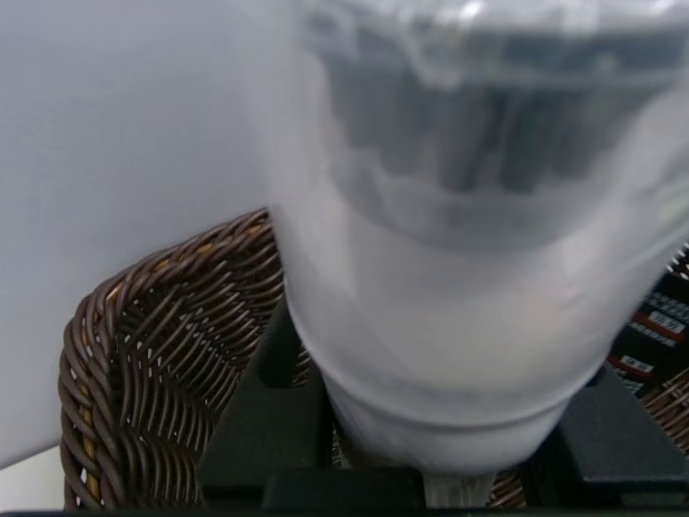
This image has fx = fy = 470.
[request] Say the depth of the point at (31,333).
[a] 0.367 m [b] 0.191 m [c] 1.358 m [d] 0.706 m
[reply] b
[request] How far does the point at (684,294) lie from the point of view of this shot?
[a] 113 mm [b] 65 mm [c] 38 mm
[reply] a
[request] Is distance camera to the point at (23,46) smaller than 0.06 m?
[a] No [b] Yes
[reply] a
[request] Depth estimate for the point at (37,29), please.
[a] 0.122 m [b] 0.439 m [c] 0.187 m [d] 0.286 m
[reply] a
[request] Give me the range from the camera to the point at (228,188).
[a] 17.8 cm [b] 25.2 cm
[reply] a
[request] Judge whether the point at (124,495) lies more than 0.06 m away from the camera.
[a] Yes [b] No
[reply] a
